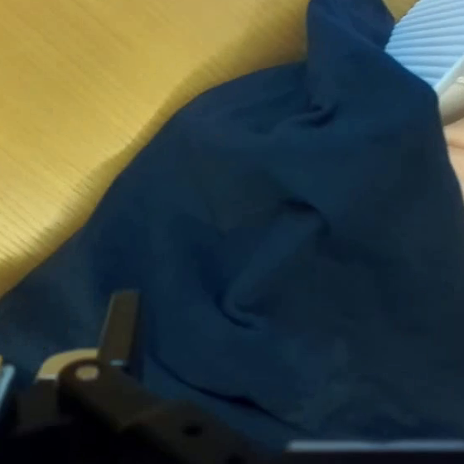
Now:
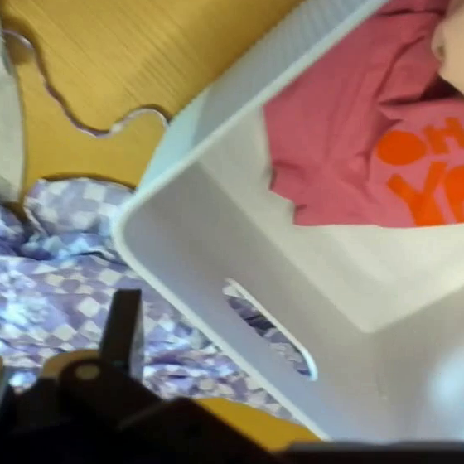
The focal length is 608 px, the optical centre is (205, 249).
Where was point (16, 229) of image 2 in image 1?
out of view
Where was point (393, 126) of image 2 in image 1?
hidden
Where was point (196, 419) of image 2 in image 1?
on the gripper
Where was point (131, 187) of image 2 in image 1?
hidden
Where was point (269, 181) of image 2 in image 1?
hidden
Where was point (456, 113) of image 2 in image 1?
hidden
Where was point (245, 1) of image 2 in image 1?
hidden
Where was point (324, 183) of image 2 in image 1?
hidden
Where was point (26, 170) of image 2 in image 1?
out of view
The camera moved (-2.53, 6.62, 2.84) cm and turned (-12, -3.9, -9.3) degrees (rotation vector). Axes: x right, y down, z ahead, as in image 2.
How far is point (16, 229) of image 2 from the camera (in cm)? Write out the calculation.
In image 1: out of view, so can't triangulate
Depth ≈ 50.2 cm
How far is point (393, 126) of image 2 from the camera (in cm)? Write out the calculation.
In image 1: hidden, so can't triangulate
Depth ≈ 41.3 cm
